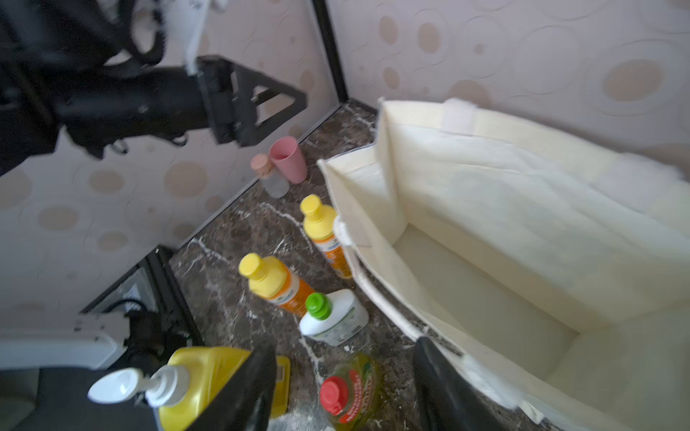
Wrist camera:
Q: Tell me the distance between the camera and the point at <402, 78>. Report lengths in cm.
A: 63.6
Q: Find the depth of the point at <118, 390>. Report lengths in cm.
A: 21.3
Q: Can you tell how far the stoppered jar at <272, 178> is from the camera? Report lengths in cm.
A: 62.2
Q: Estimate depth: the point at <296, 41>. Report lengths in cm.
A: 67.3
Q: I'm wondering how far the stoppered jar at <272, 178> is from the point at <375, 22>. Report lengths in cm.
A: 43.7
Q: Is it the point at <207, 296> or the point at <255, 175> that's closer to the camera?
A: point at <207, 296>
